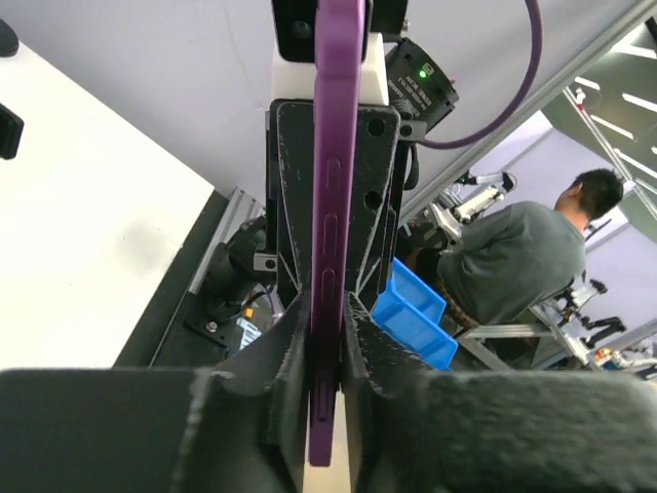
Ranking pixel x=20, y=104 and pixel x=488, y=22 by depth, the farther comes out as pixel x=488, y=22.
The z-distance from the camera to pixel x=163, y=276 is 55.7 cm.
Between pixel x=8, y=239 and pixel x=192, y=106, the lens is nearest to pixel x=8, y=239.
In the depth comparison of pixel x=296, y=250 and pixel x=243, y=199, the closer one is pixel x=296, y=250.
